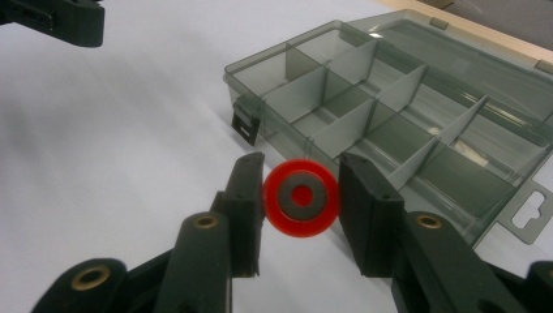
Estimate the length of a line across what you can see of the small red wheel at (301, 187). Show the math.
Real size: about 2.4 cm
Edges: (301, 159), (301, 236)
Size in the image = 236 - 159 = 77 px
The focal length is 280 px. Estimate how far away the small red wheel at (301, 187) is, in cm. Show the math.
Depth = focal length * real size / size in the image = 280 * 2.4 / 77 = 8.7 cm
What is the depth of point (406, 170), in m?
0.172
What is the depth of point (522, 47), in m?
0.355
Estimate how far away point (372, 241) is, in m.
0.067
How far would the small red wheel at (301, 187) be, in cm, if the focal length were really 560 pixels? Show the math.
Depth = focal length * real size / size in the image = 560 * 2.4 / 77 = 17.5 cm
